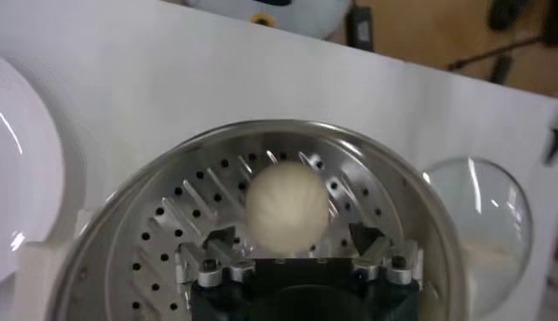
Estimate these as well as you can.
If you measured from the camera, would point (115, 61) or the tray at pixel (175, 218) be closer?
The tray at pixel (175, 218)

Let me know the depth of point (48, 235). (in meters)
About 0.342 m

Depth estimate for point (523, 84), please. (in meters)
About 1.333 m

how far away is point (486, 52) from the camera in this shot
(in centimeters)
About 126.2 cm

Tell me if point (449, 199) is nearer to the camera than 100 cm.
Yes

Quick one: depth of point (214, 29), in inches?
About 14.6 in

